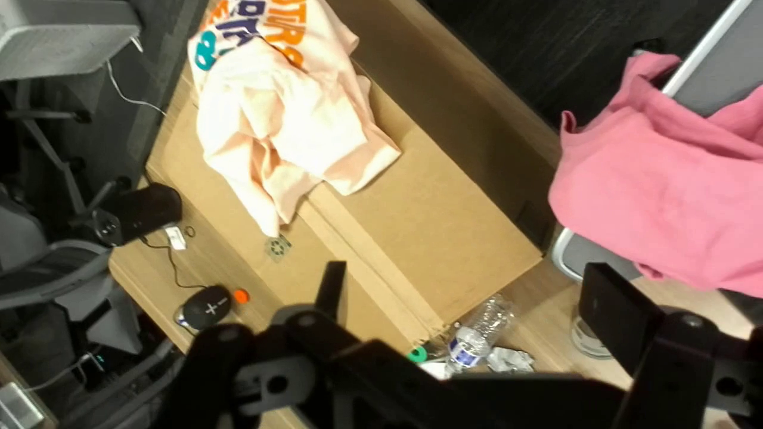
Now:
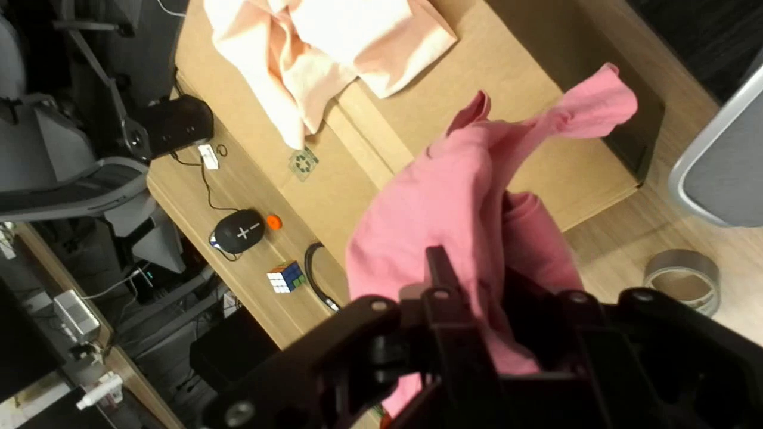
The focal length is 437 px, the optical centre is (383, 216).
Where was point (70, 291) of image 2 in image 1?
[11, 383]
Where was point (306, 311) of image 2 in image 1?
hidden
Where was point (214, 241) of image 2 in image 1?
[182, 319]
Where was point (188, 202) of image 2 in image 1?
[153, 283]
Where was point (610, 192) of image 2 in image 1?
[524, 260]
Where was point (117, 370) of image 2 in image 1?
out of view
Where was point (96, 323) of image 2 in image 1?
[40, 416]
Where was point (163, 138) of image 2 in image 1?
[134, 225]
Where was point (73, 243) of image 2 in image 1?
[13, 332]
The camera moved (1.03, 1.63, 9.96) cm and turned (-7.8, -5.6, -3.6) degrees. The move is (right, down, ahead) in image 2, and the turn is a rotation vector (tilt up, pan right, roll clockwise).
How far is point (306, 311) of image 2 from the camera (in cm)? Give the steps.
Same point in image 1: hidden, so can't triangulate
Depth ~ 119.5 cm
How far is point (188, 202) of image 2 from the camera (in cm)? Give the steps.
Same point in image 1: (153, 283)
Lens distortion: small
Corrected for the turn = (153, 283) rotated by (7.8, 5.6, 3.6) degrees = (205, 209)
Parallax in x = 205 - 188 = 17 px
Pixels from centre = 205 - 383 = -178 px
Depth = (focal length * move right - pixels from centre * move ahead) / parallax = (437 * 1.03 - (-178) * 9.96) / 17 = (450.11 - (-1772.88)) / 17 = 2222.99 / 17 = 130.8 cm
